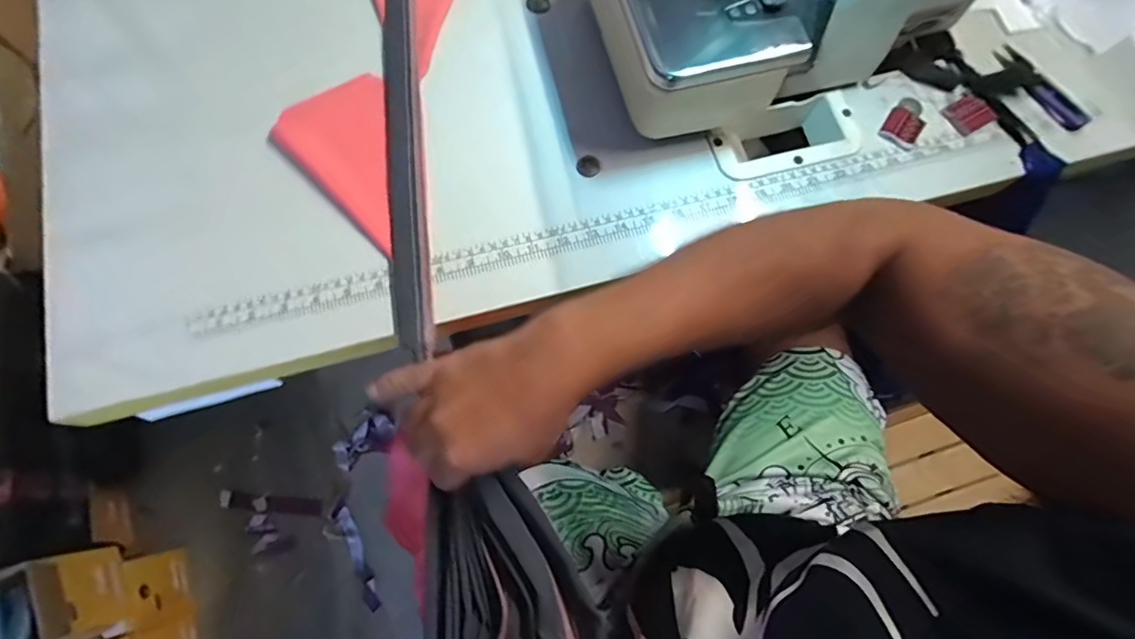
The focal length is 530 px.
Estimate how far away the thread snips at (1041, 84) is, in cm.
48.1
